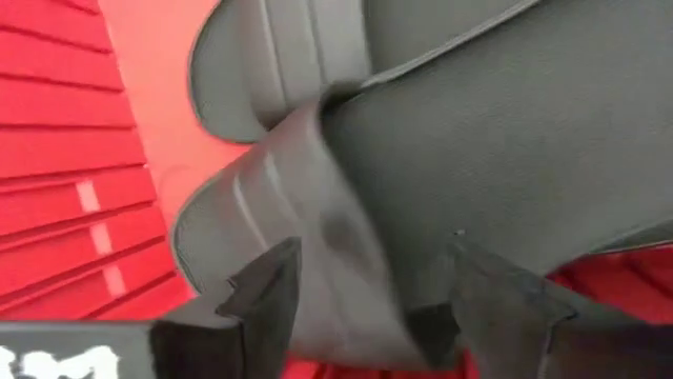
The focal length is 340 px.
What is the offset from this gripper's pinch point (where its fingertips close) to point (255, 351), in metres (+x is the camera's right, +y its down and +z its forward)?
(-0.026, 0.012, -0.045)

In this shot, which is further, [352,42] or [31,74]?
[31,74]

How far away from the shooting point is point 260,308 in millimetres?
65

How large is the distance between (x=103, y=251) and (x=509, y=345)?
0.867 feet

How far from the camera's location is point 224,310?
6.0 centimetres

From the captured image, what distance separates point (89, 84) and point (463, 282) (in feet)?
0.975

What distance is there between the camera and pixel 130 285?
252mm

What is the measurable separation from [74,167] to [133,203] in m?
0.049

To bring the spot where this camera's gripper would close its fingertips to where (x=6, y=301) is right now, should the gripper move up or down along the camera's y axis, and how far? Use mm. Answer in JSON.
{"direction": "down", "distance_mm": 42}

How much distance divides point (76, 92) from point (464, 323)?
29.5 centimetres

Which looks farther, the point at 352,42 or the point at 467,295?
the point at 352,42

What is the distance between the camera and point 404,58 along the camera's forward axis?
18.3 centimetres

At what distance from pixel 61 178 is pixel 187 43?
132 mm

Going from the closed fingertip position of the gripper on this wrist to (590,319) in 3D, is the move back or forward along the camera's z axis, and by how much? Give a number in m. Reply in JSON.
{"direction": "back", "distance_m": 0.053}

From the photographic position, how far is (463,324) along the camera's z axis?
0.295ft

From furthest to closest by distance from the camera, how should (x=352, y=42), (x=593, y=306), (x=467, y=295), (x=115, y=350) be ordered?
(x=352, y=42) → (x=467, y=295) → (x=593, y=306) → (x=115, y=350)

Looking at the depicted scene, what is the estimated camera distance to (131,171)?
27.5cm

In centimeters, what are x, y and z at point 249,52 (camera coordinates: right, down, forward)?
(-5.1, -8.0, 19.4)

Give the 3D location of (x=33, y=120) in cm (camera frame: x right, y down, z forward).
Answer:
(-19.6, -4.5, 21.6)

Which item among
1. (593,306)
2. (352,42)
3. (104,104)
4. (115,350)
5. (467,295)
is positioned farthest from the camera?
(104,104)

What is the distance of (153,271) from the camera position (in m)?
0.273

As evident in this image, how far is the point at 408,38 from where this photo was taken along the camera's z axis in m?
0.183

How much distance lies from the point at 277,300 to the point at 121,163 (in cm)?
25.3

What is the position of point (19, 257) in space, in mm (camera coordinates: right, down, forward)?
(-184, 38, 194)

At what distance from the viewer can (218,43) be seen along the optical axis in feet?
0.760

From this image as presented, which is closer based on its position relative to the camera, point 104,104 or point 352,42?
point 352,42

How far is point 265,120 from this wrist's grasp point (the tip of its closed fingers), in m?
0.125
